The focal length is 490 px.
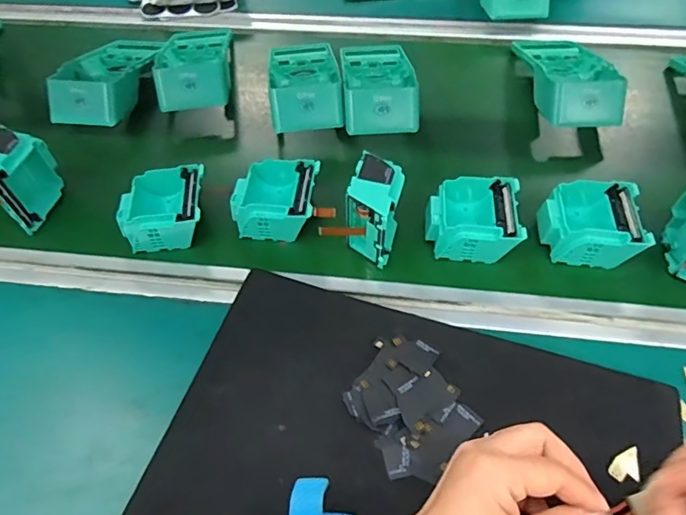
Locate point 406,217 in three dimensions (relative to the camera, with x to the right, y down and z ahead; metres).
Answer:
(0.061, -0.038, 0.475)

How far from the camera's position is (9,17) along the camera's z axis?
0.713 meters

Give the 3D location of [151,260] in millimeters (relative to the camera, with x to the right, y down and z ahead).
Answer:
(-178, 3, 456)

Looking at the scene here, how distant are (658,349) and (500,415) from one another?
0.150m

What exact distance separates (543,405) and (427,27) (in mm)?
543

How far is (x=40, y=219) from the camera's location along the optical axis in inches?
19.23

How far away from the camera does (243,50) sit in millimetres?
673

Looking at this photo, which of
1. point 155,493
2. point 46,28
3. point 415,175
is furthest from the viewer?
point 46,28

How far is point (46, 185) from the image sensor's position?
0.494m

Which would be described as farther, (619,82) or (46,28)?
(46,28)

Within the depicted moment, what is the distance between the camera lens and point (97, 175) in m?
0.536

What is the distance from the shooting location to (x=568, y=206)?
47.7 cm

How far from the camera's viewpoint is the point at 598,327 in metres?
0.402

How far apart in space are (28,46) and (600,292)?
30.93 inches

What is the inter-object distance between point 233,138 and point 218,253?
0.180m

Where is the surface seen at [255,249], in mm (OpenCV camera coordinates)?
(-83, -8, 461)

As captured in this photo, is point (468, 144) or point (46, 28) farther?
point (46, 28)

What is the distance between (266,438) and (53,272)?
260mm

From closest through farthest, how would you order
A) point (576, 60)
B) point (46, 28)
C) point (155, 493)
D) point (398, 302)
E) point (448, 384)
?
1. point (155, 493)
2. point (448, 384)
3. point (398, 302)
4. point (576, 60)
5. point (46, 28)

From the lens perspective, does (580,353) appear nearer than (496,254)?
Yes

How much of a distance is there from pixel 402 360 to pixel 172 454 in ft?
0.580

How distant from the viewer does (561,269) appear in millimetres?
443

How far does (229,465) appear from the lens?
33.4cm
